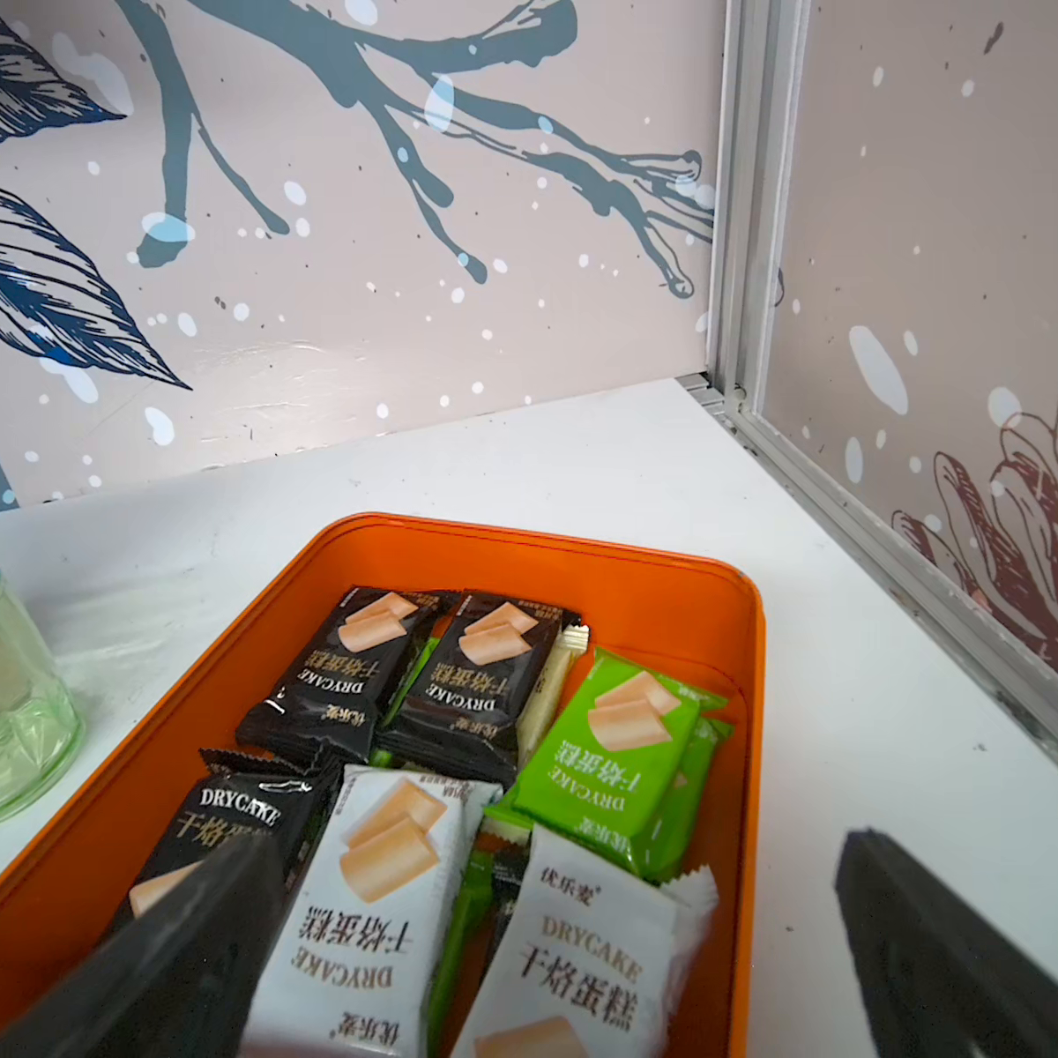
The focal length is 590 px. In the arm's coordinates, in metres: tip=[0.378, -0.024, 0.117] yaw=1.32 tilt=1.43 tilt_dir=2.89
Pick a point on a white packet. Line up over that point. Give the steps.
White packet: pixel (592, 960)
Where the gripper would land: (568, 1038)
Offset right in the image ≈ 0.007 m
Offset up in the image ≈ 0.014 m
Image right, in the arm's axes = (cos(yaw), sin(yaw)) = (cos(1.32), sin(1.32)) = (0.248, 0.969)
Image up, in the arm's axes = (-sin(yaw), cos(yaw)) = (-0.969, 0.248)
Move = offset right * image right + offset up * image up = 0.007 * (0.248, 0.969) + 0.014 * (-0.969, 0.248) = (-0.012, 0.010) m
Target = tip + move = (0.378, -0.024) + (-0.012, 0.010) = (0.366, -0.014) m
Distance to move = sqrt((-0.012)^2 + 0.010^2) = 0.016 m
Lined up before moving (within 0.02 m)? 0.016 < 0.02, so yes
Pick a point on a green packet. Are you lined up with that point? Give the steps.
Green packet: pixel (599, 777)
Where the gripper would land: (568, 1038)
Offset right in the image ≈ 0.011 m
Offset up in the image ≈ 0.062 m
Image right, in the arm's axes = (cos(yaw), sin(yaw)) = (cos(1.32), sin(1.32)) = (0.248, 0.969)
Image up, in the arm's axes = (-sin(yaw), cos(yaw)) = (-0.969, 0.248)
Move = offset right * image right + offset up * image up = 0.011 * (0.248, 0.969) + 0.062 * (-0.969, 0.248) = (-0.057, 0.026) m
Target = tip + move = (0.378, -0.024) + (-0.057, 0.026) = (0.321, 0.002) m
Distance to move = sqrt((-0.057)^2 + 0.026^2) = 0.063 m
Lined up (within 0.02 m)? 0.063 >= 0.02, so no
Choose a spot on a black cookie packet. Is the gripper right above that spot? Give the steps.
Black cookie packet: pixel (258, 795)
Where the gripper would land: (568, 1038)
Offset right in the image ≈ -0.100 m
Offset up in the image ≈ 0.062 m
Image right, in the arm's axes = (cos(yaw), sin(yaw)) = (cos(1.32), sin(1.32)) = (0.248, 0.969)
Image up, in the arm's axes = (-sin(yaw), cos(yaw)) = (-0.969, 0.248)
Move = offset right * image right + offset up * image up = -0.100 * (0.248, 0.969) + 0.062 * (-0.969, 0.248) = (-0.085, -0.082) m
Target = tip + move = (0.378, -0.024) + (-0.085, -0.082) = (0.293, -0.106) m
Distance to move = sqrt((-0.085)^2 + (-0.082)^2) = 0.118 m
Lined up (within 0.02 m)? 0.118 >= 0.02, so no
